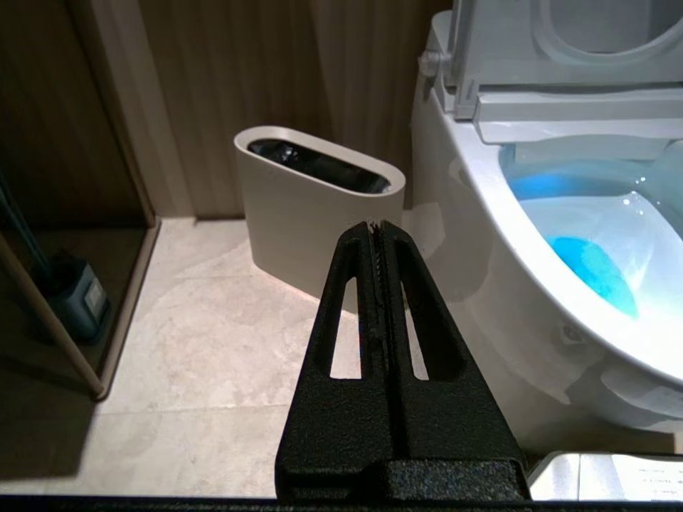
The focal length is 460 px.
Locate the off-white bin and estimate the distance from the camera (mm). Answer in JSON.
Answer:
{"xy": [319, 205], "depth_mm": 789}

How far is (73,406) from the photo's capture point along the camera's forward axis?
0.815 meters

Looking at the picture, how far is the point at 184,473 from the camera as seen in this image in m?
0.733

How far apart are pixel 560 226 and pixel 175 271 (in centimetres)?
79.4

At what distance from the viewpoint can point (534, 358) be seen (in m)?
0.547

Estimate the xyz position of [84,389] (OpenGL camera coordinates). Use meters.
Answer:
(-0.476, -0.247, -0.839)

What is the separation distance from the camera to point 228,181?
1.092 metres

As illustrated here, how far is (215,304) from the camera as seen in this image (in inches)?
38.54

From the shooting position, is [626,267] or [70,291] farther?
[70,291]

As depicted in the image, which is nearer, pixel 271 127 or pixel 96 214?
pixel 271 127

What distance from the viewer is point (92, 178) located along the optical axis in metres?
1.058

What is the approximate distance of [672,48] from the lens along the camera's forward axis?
63.5cm

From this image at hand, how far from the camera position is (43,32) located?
0.815m

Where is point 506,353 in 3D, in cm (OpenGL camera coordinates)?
(21.3, -12.6, -60.4)

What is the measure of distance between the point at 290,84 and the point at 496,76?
0.433 metres

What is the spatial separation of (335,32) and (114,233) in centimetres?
70.8

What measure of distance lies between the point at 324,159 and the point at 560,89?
414 mm
